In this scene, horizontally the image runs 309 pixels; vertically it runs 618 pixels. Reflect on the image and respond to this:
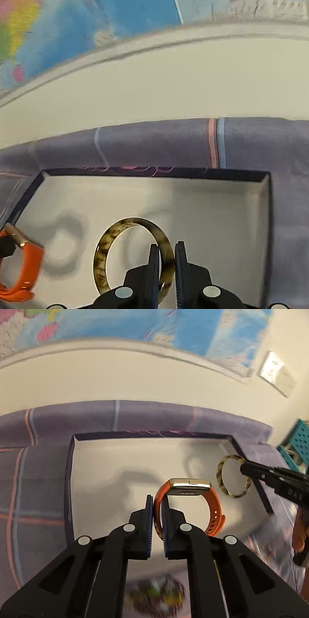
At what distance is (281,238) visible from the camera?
15.2 cm

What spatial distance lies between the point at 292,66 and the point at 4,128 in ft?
1.747

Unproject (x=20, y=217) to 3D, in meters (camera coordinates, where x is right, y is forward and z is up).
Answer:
(-0.187, 0.254, -0.078)

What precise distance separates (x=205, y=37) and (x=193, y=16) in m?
0.026

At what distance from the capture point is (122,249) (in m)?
0.193

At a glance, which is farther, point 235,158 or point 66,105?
point 66,105

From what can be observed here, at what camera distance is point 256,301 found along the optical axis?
0.116 meters

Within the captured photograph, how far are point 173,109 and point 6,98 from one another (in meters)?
0.329

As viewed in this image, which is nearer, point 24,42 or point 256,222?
point 256,222

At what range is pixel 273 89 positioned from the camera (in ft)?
0.677

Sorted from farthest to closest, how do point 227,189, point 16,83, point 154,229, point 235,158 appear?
point 16,83 > point 235,158 > point 227,189 > point 154,229

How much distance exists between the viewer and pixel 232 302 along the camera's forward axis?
0.060 m

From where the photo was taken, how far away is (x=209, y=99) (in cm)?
24.4

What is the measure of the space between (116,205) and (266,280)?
17.2cm

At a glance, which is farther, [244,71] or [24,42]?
[24,42]

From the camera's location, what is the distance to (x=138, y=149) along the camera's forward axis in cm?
29.1

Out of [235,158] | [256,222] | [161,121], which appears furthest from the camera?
[161,121]

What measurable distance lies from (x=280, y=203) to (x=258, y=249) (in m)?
0.054

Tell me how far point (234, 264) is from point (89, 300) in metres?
0.131

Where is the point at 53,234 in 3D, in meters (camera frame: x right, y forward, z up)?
(-0.122, 0.231, -0.091)

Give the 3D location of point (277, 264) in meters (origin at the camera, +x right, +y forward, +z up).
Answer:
(0.097, 0.137, -0.083)

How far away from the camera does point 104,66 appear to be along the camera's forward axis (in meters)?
0.260

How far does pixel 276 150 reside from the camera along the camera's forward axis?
0.218 metres
